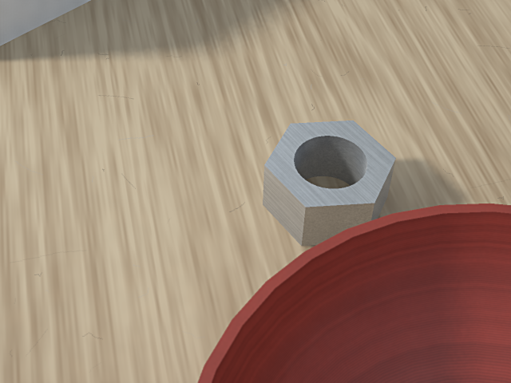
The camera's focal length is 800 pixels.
From where the picture was taken, the nut at (330,159) is about 28.1 centimetres away.
The distance from the camera to the spot at (509,336) is 22.7 centimetres.
Relative to the camera, the spot at (120,63) sits at a depth of 32.8 centimetres.
Of the pair the spot at (233,100) and the spot at (351,381), the one farther out is the spot at (233,100).
The depth of the spot at (169,277) is 25.7 centimetres.
